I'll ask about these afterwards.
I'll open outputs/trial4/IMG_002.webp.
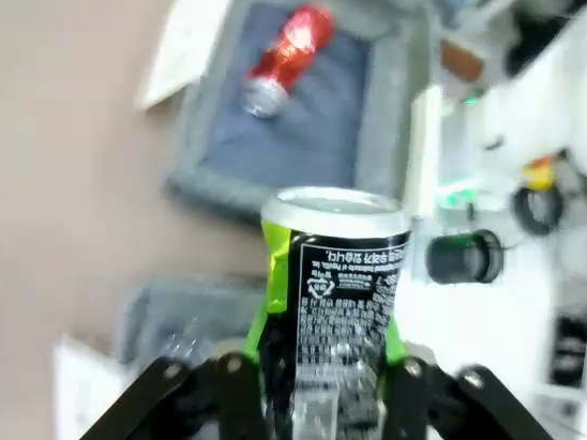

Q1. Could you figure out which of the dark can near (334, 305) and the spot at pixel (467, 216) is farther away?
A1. the spot at pixel (467, 216)

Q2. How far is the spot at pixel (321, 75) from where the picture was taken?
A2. 0.419 m

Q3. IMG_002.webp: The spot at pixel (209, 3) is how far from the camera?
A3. 0.306 m

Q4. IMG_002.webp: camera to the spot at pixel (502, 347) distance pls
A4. 0.624 m

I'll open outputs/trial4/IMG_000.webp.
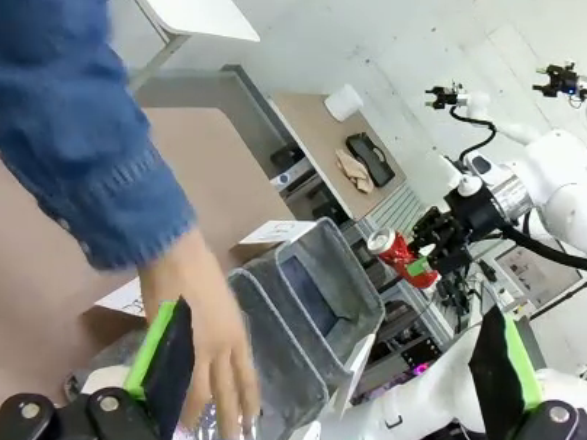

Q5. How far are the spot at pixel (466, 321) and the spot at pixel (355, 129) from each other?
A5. 1.030 m

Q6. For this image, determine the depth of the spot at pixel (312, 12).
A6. 3.499 m

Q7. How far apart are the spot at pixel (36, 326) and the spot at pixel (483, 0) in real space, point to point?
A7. 3.330 m

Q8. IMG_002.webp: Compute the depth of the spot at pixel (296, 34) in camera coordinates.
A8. 0.367 m

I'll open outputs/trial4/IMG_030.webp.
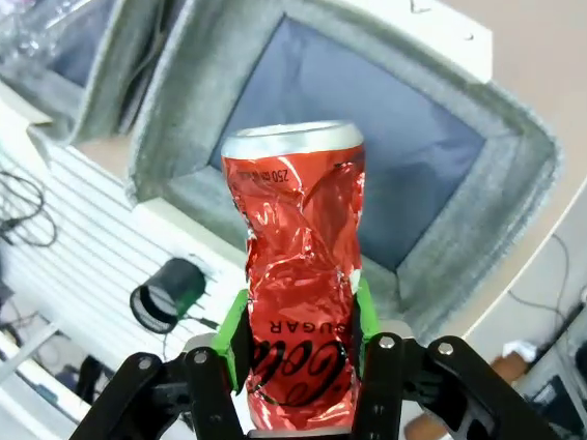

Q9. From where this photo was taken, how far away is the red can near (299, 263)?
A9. 0.128 m

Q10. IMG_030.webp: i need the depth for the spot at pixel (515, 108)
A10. 0.215 m

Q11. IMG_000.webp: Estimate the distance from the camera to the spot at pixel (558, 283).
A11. 2.653 m

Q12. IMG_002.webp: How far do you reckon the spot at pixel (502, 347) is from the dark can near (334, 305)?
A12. 0.669 m

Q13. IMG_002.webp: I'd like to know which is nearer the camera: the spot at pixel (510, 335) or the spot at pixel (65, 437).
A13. the spot at pixel (65, 437)

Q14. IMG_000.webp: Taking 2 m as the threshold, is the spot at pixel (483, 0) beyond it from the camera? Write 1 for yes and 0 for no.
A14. 1

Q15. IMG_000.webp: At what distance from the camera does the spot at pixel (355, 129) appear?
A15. 2.476 m

